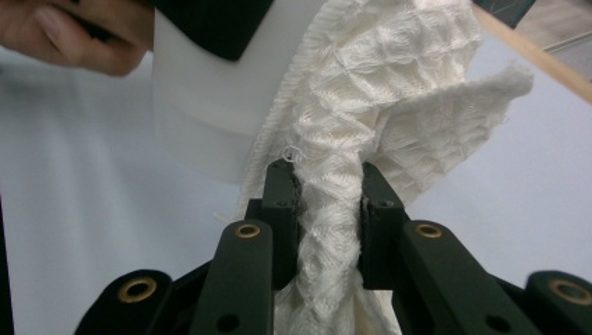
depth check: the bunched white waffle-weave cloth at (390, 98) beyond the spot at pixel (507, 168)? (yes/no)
No.
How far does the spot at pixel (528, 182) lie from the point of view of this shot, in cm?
25 cm.
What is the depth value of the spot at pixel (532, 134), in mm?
281 mm.
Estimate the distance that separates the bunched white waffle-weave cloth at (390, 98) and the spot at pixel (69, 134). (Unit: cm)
22 cm.
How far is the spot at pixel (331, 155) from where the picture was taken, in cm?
9 cm.
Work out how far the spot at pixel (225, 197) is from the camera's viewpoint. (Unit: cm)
20 cm.
